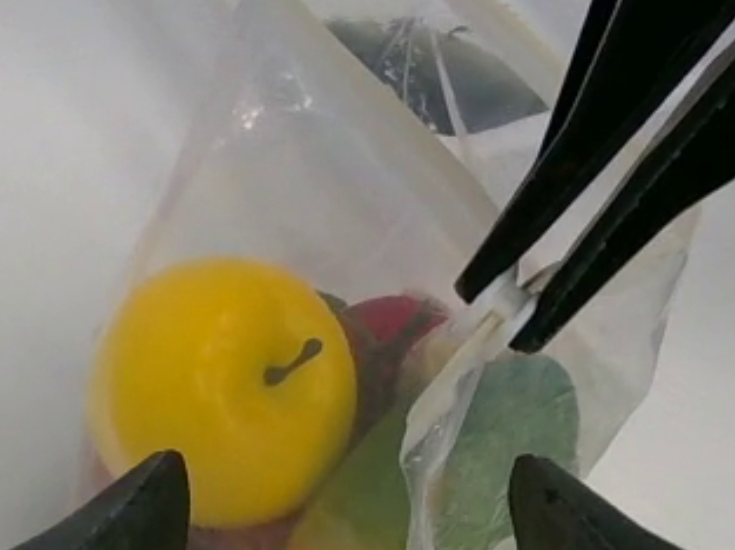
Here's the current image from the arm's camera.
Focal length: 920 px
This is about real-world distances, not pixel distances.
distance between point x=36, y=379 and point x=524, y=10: 16.1 inches
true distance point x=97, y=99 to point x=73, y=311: 5.7 inches
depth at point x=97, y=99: 20.7 inches
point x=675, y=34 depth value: 5.1 inches
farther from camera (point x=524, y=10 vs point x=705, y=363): point x=524, y=10
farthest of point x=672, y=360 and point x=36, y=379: point x=672, y=360
